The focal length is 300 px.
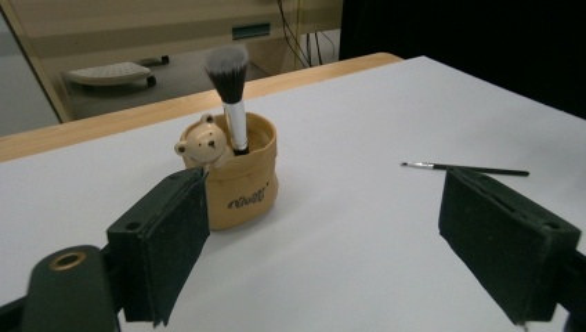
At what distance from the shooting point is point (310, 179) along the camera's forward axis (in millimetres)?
325

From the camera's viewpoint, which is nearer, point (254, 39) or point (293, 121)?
point (293, 121)

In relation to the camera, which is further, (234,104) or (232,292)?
(232,292)

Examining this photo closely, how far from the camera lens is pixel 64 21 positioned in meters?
1.084

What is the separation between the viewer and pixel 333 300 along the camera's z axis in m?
0.223

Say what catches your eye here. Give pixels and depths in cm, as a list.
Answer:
- bear-faced pot (238,181): 23.5 cm

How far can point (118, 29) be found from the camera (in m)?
1.191

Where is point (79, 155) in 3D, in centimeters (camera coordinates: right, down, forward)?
(-24.0, -1.2, 33.4)

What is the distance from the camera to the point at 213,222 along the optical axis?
25.4cm

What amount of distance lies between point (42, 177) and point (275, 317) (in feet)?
0.911

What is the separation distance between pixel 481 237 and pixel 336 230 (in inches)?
7.89

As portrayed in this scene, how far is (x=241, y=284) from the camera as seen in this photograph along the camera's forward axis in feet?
0.752

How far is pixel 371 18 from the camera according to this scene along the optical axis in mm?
1433

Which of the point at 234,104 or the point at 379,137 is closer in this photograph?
the point at 234,104

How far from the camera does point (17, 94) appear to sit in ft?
3.516

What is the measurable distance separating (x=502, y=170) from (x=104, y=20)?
1382 mm

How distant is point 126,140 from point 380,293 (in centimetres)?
32.4

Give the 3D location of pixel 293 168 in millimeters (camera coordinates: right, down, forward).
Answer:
(0, 2, 339)
